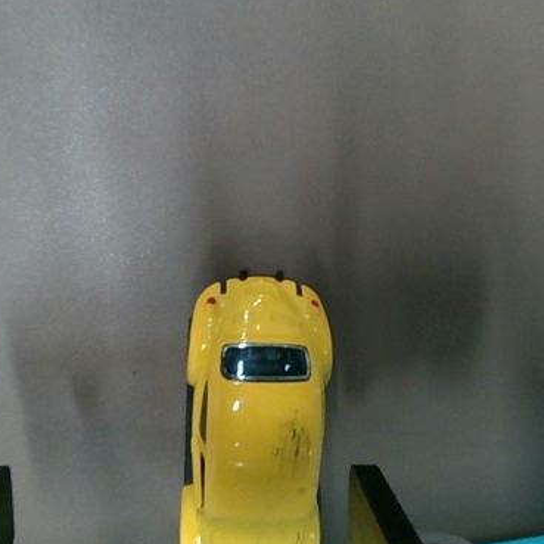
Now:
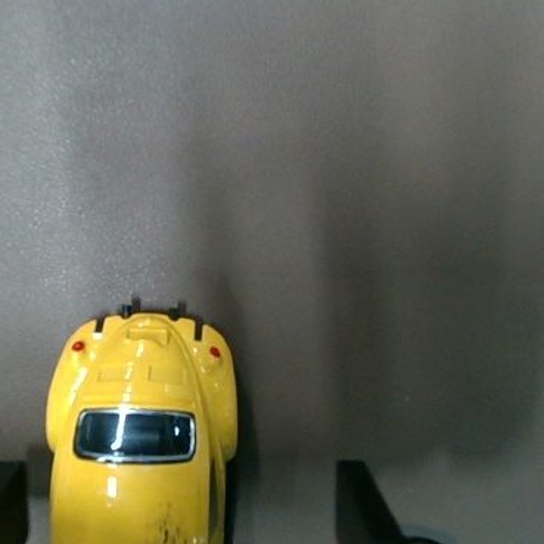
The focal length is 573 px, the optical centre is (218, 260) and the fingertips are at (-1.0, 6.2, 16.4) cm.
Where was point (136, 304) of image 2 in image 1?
[248, 270]
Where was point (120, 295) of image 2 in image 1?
[234, 264]
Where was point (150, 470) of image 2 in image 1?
[279, 386]
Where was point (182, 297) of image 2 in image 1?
[280, 266]
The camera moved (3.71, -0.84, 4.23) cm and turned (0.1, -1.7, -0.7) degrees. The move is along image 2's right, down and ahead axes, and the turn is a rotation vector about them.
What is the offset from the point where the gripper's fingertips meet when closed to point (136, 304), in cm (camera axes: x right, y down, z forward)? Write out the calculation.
Same point in image 1: (248, 270)
Lens distortion: small
With the camera's turn undone = (248, 270) rotated by (-0.1, 1.7, 0.7) degrees = (265, 271)
Disparity in x = 265 - 136 = 129 px
Pixels from centre = 265 - 218 = 47 px
Depth = (focal length × move right - pixels from centre × move ahead) / disparity = (573 × 3.71 - 47 × 4.23) / 129 = (2125.83 - 198.81) / 129 = 1927.02 / 129 = 14.9 cm
Right of the camera = (x - centre x) × depth / focal length = (136 - 218) × 14.9 / 573 = -2.1 cm
Down from the camera = (y - centre y) × depth / focal length = (304 - 260) × 14.9 / 573 = 1.1 cm
Offset = (right, down, depth) - fingertips = (-2.1, 1.1, 14.9) - (-1.0, 6.2, 16.4) = (-1.1, -5.1, -1.5) cm
Is that point where the fingertips would close? no
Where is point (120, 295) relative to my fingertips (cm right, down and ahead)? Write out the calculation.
Same point in image 1: (234, 264)
Lens distortion: small
With the camera's turn undone = (234, 264) rotated by (-0.1, 1.7, 0.7) degrees = (251, 265)
Disparity in x = 251 - 120 = 131 px
Pixels from centre = 251 - 218 = 33 px
Depth = (focal length × move right - pixels from centre × move ahead) / disparity = (573 × 3.71 - 33 × 4.23) / 131 = (2125.83 - 139.59) / 131 = 1986.24 / 131 = 15.2 cm
Right of the camera = (x - centre x) × depth / focal length = (120 - 218) × 15.2 / 573 = -2.6 cm
Down from the camera = (y - centre y) × depth / focal length = (295 - 260) × 15.2 / 573 = 0.9 cm
Offset = (right, down, depth) - fingertips = (-2.6, 0.9, 15.2) - (-1.0, 6.2, 16.4) = (-1.6, -5.3, -1.2) cm
Is that point where the fingertips would close? no
